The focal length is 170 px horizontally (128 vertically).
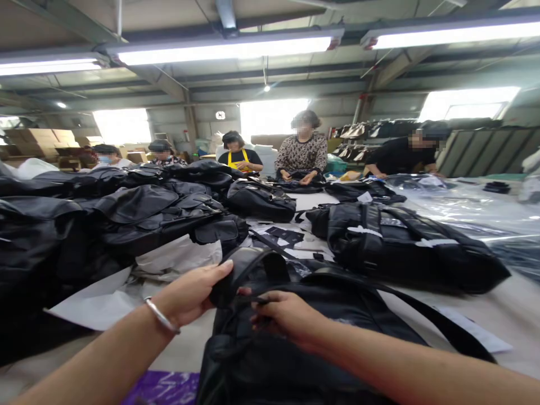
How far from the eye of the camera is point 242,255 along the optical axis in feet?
1.041

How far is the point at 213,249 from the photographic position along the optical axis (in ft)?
1.640

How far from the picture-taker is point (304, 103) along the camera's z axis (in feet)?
22.667

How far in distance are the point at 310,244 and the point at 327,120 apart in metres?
9.488

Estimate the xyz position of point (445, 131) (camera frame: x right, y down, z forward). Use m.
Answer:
(1.253, -0.680, 1.437)

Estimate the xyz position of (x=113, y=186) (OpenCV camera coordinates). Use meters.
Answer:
(-0.685, -0.090, 0.681)

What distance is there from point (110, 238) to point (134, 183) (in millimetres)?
371

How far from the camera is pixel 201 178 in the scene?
3.365 ft

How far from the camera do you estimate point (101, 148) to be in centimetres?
175.6

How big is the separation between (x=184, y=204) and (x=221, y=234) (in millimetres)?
205

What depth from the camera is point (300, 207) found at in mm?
1053

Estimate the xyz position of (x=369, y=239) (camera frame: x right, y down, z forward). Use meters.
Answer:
(0.271, 0.137, 0.522)

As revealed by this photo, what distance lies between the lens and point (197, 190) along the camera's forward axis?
0.837m

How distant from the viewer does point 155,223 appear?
1.765ft

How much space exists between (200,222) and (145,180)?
0.406m

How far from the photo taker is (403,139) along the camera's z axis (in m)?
1.645

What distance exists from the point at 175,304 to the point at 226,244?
0.351 meters
